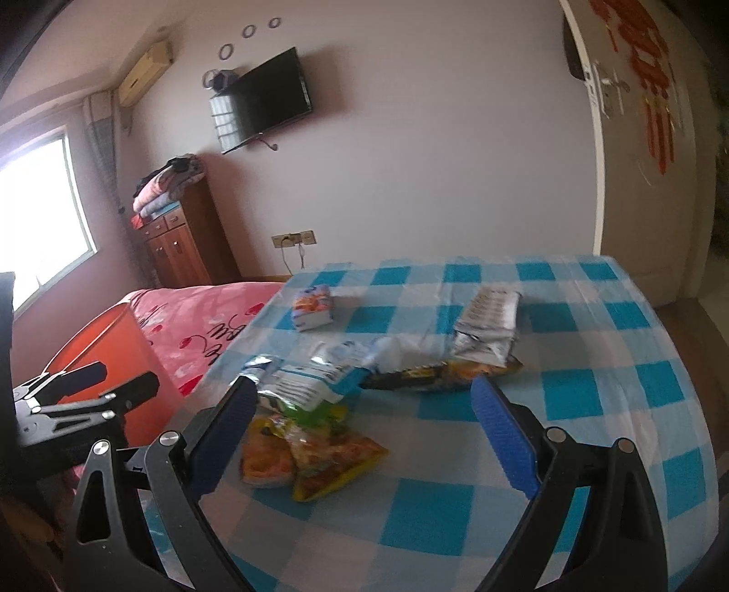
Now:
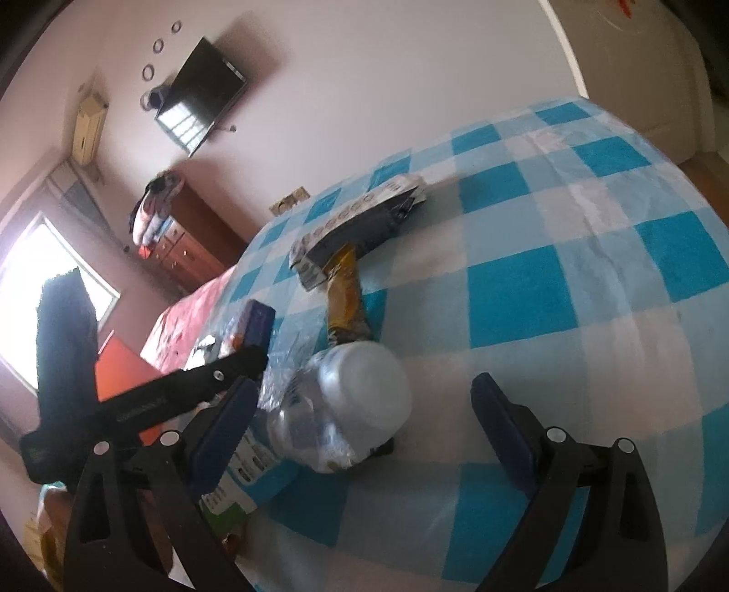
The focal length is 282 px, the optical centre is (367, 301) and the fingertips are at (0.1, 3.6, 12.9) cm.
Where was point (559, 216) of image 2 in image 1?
[594, 352]
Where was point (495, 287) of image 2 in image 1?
[559, 386]
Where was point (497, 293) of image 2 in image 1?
[561, 391]
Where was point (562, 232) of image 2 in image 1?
[596, 362]
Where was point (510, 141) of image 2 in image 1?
[562, 284]
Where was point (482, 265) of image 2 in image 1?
[550, 372]
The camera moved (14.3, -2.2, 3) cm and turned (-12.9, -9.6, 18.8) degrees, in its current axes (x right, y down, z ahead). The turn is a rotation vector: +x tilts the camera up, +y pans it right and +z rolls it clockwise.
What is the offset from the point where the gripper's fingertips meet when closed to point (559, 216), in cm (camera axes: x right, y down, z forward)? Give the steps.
Match in image 1: (594, 352)
Lens distortion: too large to triangulate
Depth by eye ≈ 14.2 cm
Right of the camera ≈ 12.2 cm
Down from the camera ≈ -5.4 cm
From the fingertips = (right, down, depth) - fingertips = (12.2, -5.4, 14.2) - (0.1, 3.6, 12.9) = (12.1, -9.0, 1.3) cm
Between the fingers? no
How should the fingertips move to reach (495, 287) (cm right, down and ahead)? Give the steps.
Match in image 1: (559, 386)
Lens distortion: too large to triangulate
Depth by eye ≈ 14.5 cm
Right of the camera ≈ 7.1 cm
Down from the camera ≈ -0.8 cm
From the fingertips = (right, down, depth) - fingertips = (7.1, -0.8, 14.5) - (0.1, 3.6, 12.9) = (7.0, -4.4, 1.6) cm
Between the fingers? no
